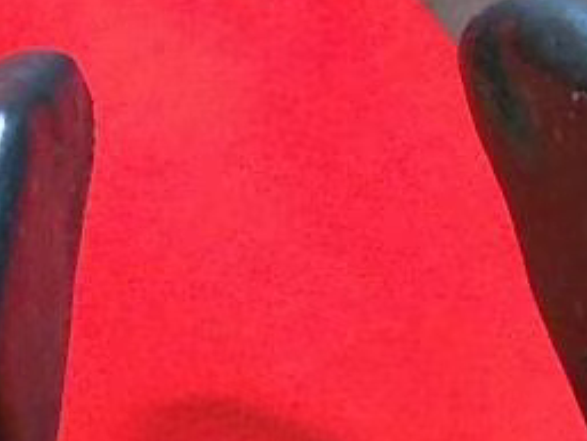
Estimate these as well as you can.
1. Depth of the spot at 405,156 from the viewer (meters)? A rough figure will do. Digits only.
0.19
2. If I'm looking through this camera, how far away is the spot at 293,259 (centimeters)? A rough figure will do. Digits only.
18
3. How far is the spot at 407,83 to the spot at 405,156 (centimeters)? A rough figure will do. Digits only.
2
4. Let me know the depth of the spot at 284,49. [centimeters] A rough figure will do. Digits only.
21
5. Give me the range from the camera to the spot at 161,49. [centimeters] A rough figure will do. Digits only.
21
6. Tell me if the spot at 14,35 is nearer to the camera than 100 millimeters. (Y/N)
N
